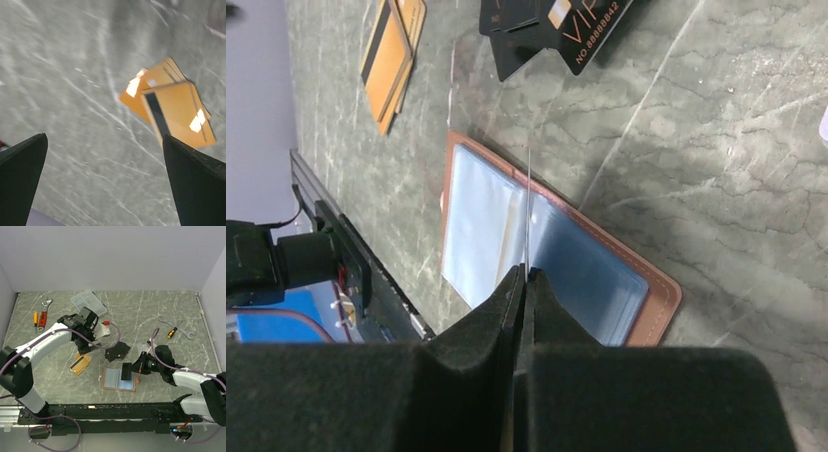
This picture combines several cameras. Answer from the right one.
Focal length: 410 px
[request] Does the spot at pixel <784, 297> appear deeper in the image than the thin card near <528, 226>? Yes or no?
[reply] No.
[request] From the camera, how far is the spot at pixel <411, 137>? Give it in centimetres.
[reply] 30.9cm.
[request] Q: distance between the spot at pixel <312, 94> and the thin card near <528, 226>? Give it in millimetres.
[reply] 476mm.
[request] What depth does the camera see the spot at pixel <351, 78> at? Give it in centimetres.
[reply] 40.1cm.
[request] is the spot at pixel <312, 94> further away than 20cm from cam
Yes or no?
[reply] Yes.
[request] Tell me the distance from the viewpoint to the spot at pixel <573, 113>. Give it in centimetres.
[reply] 17.2cm.
